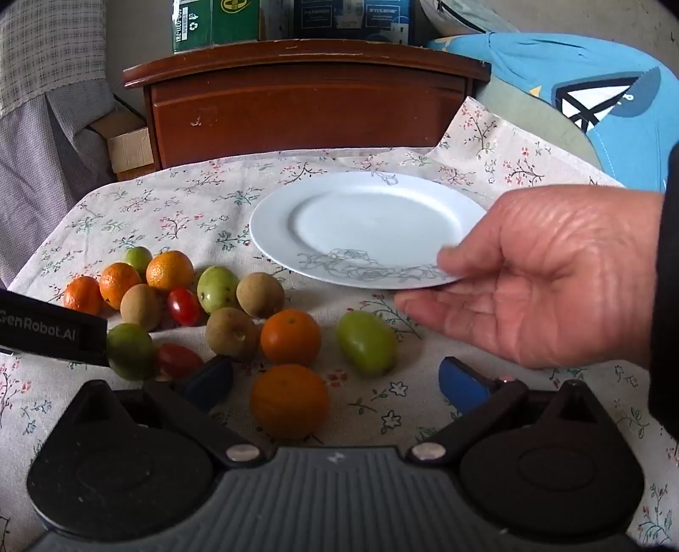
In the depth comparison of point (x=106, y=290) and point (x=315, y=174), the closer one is point (x=106, y=290).
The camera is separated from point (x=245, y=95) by 13 in.
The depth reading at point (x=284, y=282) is 8 in.
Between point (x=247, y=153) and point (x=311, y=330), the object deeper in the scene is point (x=247, y=153).
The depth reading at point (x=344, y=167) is 14 in.
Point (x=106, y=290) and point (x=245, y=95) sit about 12 in from each other.
